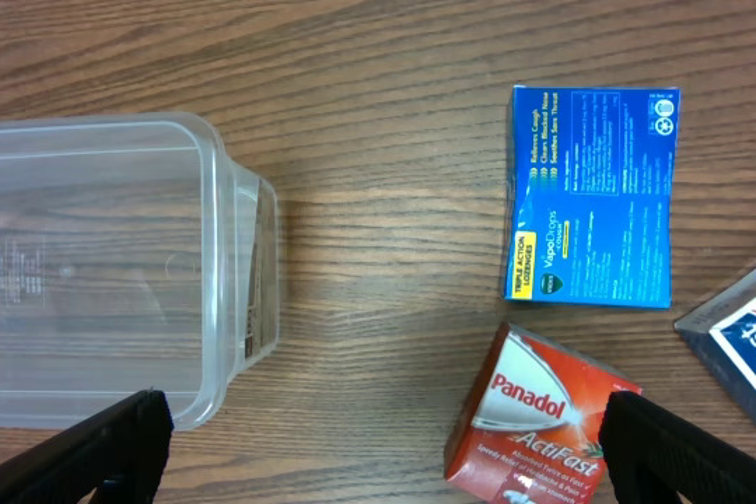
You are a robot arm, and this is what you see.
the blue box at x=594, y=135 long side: 11 cm
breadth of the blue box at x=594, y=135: 8 cm
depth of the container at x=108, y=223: 30 cm
